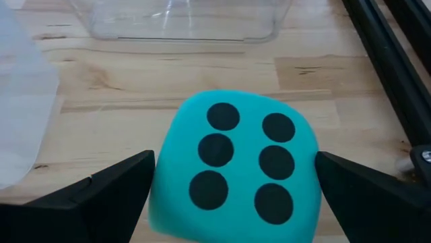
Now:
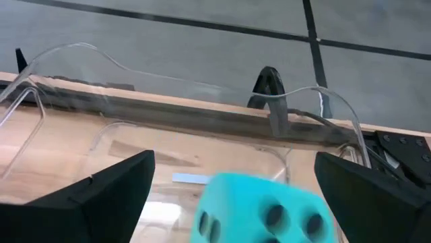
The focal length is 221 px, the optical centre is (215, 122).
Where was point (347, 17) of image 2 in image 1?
out of view
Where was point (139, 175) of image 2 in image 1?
on the gripper
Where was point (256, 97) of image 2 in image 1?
out of view
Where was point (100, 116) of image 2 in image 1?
out of view
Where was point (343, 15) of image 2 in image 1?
out of view
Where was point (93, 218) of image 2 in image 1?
on the gripper
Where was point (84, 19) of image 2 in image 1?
out of view
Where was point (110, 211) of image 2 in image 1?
on the gripper
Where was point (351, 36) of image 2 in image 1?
out of view
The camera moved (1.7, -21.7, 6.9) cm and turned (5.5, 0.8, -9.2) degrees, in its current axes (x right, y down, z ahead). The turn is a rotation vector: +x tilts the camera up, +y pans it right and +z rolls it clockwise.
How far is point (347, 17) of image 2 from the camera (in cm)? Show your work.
In image 1: out of view, so can't triangulate
Depth: about 203.0 cm
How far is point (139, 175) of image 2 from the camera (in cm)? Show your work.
In image 1: it moves with the camera, so can't triangulate
Depth: about 9.0 cm
